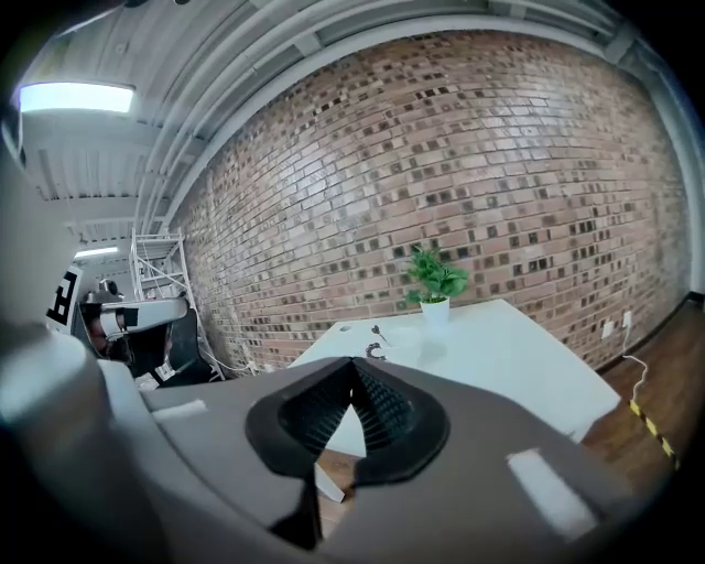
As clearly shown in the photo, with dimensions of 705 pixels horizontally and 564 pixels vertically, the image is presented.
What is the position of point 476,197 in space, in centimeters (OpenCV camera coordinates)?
(49.6, -31.7, 54.4)

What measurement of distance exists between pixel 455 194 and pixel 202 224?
1992mm

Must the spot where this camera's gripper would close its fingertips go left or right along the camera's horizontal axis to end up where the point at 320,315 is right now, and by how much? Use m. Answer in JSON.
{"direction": "left", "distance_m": 0.179}

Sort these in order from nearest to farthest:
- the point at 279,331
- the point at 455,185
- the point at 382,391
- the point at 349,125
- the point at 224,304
the point at 382,391, the point at 455,185, the point at 349,125, the point at 279,331, the point at 224,304

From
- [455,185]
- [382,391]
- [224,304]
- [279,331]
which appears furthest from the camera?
[224,304]

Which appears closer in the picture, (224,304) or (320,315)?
(320,315)

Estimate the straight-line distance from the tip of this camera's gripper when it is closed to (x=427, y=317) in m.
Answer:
0.531

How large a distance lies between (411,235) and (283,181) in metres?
0.763

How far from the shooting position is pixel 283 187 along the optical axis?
2.766 feet

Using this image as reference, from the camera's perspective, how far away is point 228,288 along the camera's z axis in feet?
3.860

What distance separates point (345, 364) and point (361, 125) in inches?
37.72

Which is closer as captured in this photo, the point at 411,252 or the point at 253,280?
the point at 411,252

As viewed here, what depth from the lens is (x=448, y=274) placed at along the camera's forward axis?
515mm

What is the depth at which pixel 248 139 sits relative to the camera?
890 millimetres

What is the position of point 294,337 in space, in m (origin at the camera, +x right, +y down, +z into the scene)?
(-0.376, 0.394, 0.990)

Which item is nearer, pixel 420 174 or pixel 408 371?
pixel 408 371

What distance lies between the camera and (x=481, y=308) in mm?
554

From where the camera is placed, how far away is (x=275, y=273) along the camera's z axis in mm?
956

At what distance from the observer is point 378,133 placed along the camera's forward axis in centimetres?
62.6

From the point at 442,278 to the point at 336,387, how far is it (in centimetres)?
52.8

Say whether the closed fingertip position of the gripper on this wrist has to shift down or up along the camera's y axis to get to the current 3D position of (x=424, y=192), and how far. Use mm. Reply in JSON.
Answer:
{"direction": "up", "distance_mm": 400}

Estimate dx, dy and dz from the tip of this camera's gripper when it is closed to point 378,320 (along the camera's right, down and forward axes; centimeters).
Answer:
(12.3, 15.3, 65.1)

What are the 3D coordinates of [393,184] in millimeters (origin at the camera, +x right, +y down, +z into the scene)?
(172, -394, 651)

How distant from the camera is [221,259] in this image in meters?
1.158

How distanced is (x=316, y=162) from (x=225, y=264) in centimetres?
106.1

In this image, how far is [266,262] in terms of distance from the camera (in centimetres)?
97.3

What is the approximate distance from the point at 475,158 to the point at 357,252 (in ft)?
2.193
